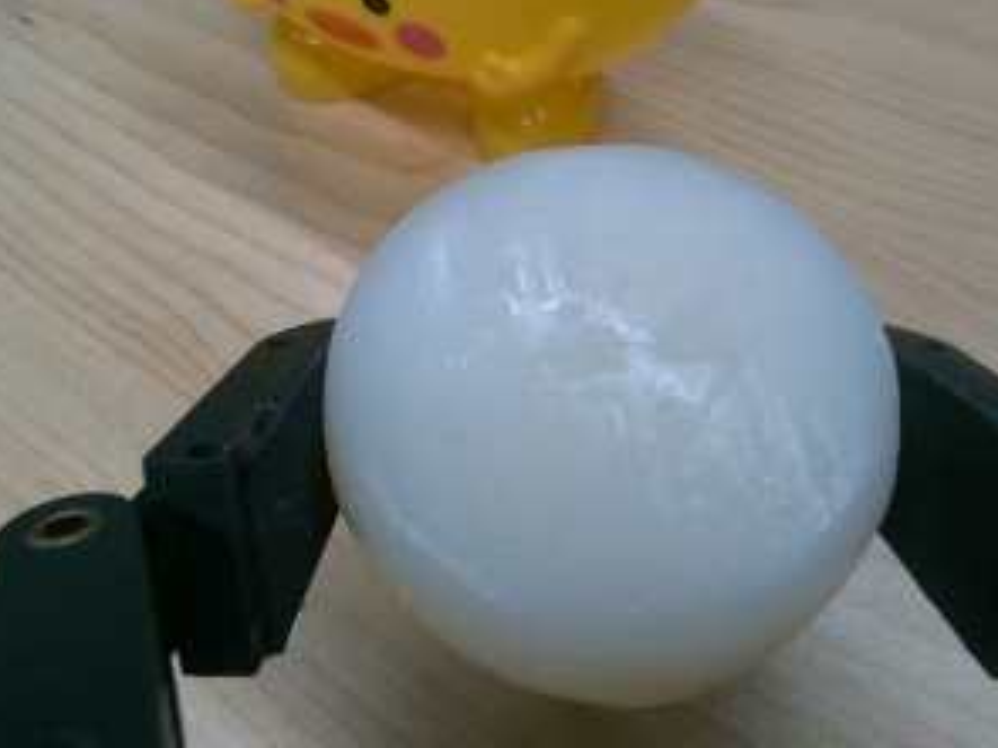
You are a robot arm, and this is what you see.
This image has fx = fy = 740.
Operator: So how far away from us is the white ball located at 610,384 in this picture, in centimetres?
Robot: The white ball located at 610,384 sits about 7.3 centimetres away.
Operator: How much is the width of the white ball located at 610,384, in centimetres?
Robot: Somewhere near 6.0 centimetres.
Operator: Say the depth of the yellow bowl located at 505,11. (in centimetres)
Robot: Roughly 13.2 centimetres.
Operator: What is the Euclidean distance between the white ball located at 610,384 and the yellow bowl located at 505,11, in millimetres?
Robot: My estimate is 88 millimetres.
